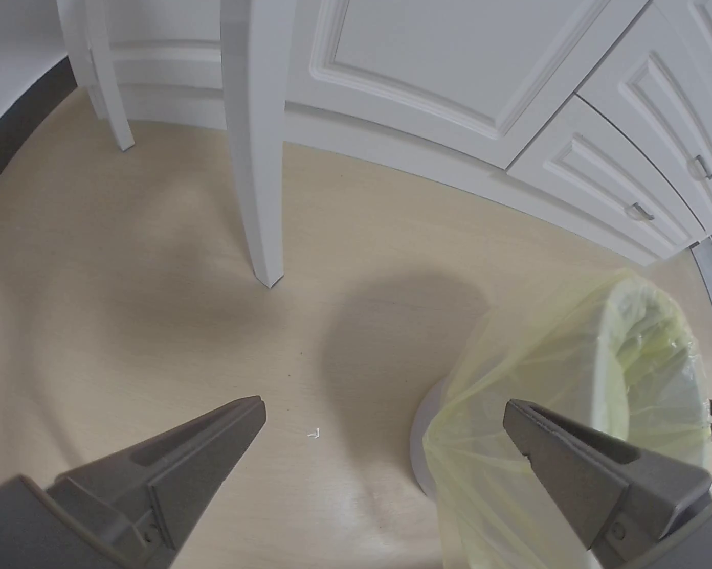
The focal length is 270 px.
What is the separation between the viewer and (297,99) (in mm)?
334

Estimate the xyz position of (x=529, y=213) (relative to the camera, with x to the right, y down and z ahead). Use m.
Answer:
(0.385, -0.158, 0.504)

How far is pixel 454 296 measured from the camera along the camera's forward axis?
1.232 feet

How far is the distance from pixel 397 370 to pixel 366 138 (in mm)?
357

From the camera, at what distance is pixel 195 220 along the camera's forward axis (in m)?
0.33

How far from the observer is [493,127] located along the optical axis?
334 mm

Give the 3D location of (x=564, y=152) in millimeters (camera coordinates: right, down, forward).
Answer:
(350, -225, 335)

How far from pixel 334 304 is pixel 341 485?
20.8 centimetres

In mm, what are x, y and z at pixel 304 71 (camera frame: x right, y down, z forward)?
(-76, -284, 292)

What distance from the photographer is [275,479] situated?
23.5cm

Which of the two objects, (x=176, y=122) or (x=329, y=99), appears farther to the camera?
(x=176, y=122)

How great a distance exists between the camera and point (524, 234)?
18.81 inches

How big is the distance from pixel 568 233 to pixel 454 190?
0.34 m

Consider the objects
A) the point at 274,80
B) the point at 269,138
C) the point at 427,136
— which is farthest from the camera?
the point at 427,136

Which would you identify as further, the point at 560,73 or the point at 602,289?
the point at 560,73

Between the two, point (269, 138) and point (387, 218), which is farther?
point (387, 218)

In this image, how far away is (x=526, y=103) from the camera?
0.28 meters

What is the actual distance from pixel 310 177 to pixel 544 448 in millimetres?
426

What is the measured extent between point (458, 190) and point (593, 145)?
0.871ft

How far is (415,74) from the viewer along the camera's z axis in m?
0.28

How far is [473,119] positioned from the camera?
331 millimetres

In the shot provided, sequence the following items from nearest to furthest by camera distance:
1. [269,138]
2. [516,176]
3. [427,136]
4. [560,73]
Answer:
[269,138] < [560,73] < [427,136] < [516,176]

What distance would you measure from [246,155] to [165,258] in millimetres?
238
